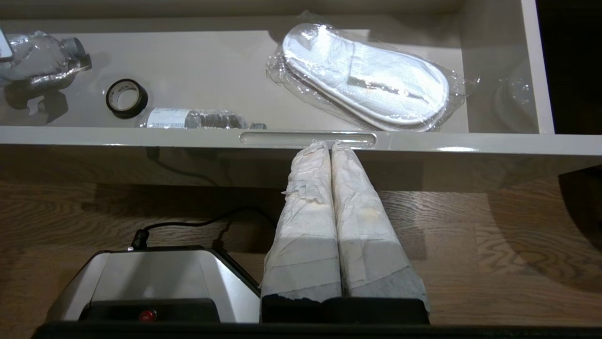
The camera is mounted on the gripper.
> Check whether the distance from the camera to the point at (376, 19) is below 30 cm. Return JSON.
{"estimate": false}
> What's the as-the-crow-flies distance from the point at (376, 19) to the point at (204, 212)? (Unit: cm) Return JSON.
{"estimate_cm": 64.9}
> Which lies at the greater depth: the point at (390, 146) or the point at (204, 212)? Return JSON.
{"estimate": "point at (204, 212)"}
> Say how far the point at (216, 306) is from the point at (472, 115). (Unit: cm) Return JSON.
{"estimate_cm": 54.3}
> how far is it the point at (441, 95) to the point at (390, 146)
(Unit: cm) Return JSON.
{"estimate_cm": 22.7}
